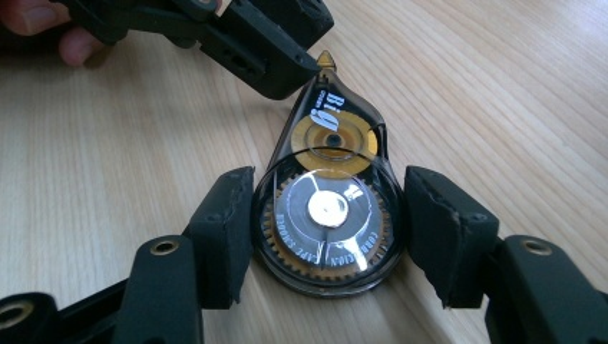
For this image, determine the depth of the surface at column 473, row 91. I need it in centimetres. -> 14.0
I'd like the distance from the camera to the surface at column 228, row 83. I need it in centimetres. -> 14.6
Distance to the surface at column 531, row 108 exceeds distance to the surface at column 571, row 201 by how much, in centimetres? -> 2.2
